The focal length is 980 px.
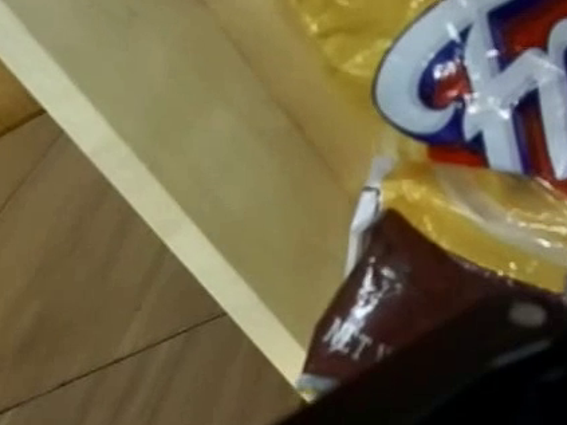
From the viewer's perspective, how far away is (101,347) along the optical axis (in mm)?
565

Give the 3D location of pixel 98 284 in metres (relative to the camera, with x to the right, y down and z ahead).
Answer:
(-0.110, 0.044, 0.647)

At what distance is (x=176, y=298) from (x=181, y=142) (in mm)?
241

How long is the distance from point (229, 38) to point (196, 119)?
0.048 m

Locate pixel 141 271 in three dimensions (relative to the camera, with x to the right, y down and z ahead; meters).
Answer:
(-0.082, 0.034, 0.619)

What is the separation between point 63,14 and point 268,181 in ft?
0.304

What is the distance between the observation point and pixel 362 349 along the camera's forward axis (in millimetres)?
168

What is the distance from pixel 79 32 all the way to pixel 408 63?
170 millimetres

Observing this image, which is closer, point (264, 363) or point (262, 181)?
point (262, 181)

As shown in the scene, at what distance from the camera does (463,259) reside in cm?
16.6

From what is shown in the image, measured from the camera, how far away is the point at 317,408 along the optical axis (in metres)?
0.107

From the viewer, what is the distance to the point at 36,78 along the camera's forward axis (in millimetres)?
294

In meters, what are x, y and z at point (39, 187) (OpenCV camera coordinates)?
(-0.212, -0.024, 0.942)

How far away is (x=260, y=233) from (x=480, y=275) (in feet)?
0.590

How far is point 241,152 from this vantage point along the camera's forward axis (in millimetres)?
351

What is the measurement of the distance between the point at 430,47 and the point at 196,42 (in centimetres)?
20.8

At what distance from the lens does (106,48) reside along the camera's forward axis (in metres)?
0.310

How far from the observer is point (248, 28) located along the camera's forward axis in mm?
366

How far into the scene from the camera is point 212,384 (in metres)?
0.455
